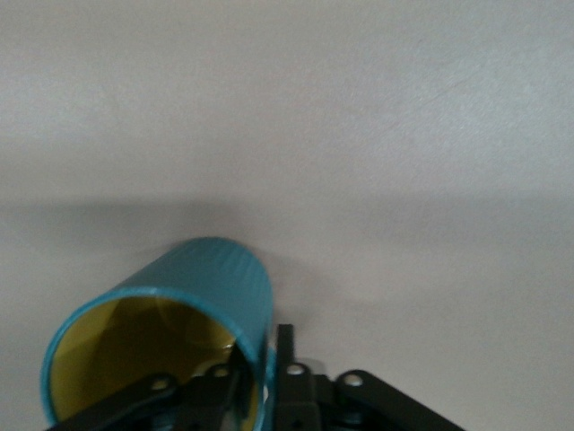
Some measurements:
Camera-wise, the point at <28, 301> or the teal cup at <211, 274>, which is closer? Answer: the teal cup at <211, 274>
Tell me if the point at <503, 331> is farther away than the point at <182, 412>. Yes or no? Answer: yes
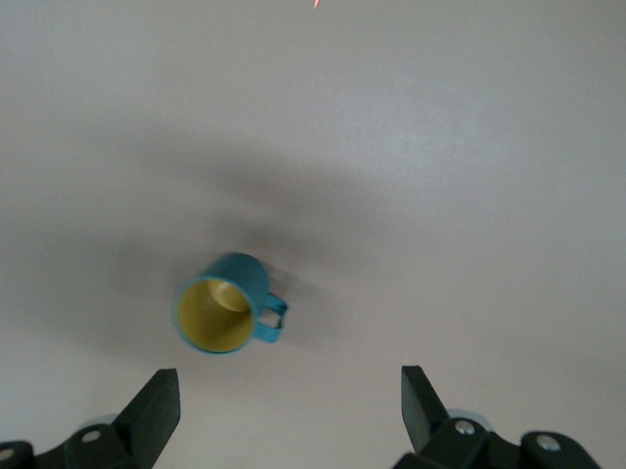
Camera-wise, the point at <605, 67> or the point at <598, 338>, which is closer? Answer: the point at <605, 67>
Tell me if the point at <595, 360> is farther away than the point at <583, 59>. Yes or no? Answer: yes
